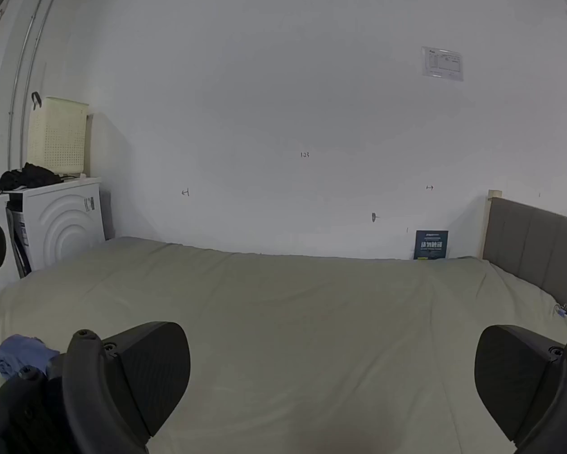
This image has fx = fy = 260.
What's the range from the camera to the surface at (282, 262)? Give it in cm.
112.2
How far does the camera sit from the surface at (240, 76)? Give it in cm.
115.8
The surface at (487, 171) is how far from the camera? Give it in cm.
99.9
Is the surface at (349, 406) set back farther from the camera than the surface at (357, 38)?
no
